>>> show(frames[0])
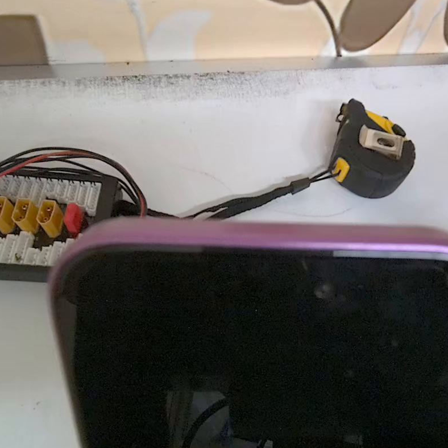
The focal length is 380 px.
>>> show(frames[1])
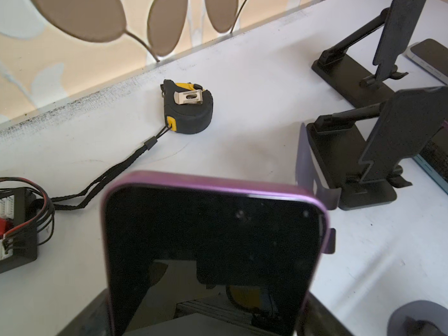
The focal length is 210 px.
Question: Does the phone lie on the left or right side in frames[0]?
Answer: right

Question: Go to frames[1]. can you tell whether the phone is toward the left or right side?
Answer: right

